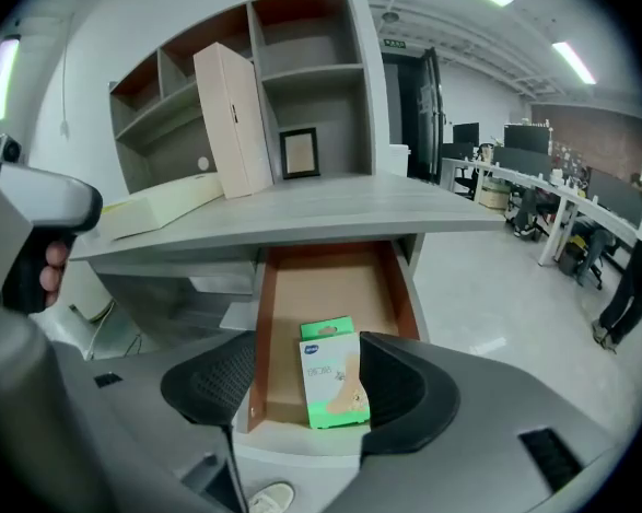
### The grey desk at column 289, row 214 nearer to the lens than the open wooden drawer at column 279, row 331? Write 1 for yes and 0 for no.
1

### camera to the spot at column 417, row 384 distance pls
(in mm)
About 48 millimetres.

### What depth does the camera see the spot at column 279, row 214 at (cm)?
About 15.5 centimetres from the camera.

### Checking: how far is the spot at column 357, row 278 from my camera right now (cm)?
Close to 24.2 centimetres.

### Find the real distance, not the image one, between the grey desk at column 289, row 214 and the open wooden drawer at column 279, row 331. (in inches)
Somewhere around 6.0 inches.

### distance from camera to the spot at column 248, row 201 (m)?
0.240 metres or so.

